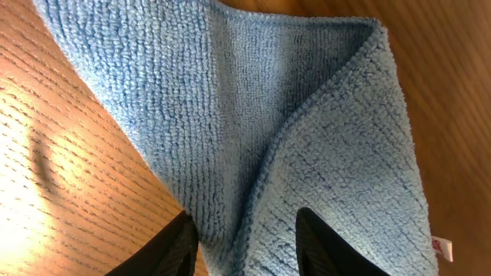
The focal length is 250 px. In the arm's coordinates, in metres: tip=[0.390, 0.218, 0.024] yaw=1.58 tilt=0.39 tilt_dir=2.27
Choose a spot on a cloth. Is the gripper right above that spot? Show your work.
Cloth: at (251, 98)
Going straight down, the gripper lands at: (236, 216)
Gap right in the image ≈ 0.009 m
Gap up in the image ≈ 0.049 m
Image right, in the arm's axes = (cos(yaw), sin(yaw)) = (cos(1.58), sin(1.58)) = (-0.009, 1.000)
Image up, in the arm's axes = (-sin(yaw), cos(yaw)) = (-1.000, -0.009)
Move = gap right * image right + gap up * image up = 0.009 * (-0.009, 1.000) + 0.049 * (-1.000, -0.009) = (-0.049, 0.009) m
New position = tip + move = (0.390, 0.218) + (-0.049, 0.009) = (0.341, 0.227) m
Distance to move = sqrt((-0.049)^2 + 0.009^2) = 0.050 m
Lined up (within 0.02 m)? 0.050 >= 0.02, so no
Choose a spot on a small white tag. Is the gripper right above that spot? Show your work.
Small white tag: at (442, 244)
Going straight down, the gripper lands at: (236, 216)
Gap right in the image ≈ 0.165 m
Gap up in the image ≈ -0.060 m
Image right, in the arm's axes = (cos(yaw), sin(yaw)) = (cos(1.58), sin(1.58)) = (-0.009, 1.000)
Image up, in the arm's axes = (-sin(yaw), cos(yaw)) = (-1.000, -0.009)
Move = gap right * image right + gap up * image up = 0.165 * (-0.009, 1.000) + (-0.060) * (-1.000, -0.009) = (0.059, 0.166) m
New position = tip + move = (0.390, 0.218) + (0.059, 0.166) = (0.449, 0.384) m
Distance to move = sqrt(0.059^2 + 0.166^2) = 0.176 m
Lined up (within 0.02 m)? 0.176 >= 0.02, so no
